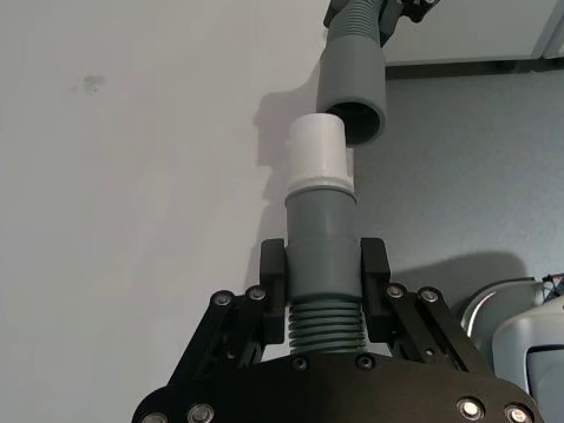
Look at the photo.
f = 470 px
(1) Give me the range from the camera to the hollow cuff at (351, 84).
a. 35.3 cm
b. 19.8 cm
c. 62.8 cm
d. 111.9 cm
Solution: b
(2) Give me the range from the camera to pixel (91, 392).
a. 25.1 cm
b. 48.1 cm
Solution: a
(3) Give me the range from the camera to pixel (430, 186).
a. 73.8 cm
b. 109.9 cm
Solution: b
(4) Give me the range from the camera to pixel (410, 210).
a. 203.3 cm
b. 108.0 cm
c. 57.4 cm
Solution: b
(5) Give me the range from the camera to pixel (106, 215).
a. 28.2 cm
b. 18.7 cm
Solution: a
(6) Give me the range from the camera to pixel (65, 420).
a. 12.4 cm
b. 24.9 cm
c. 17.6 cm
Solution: b
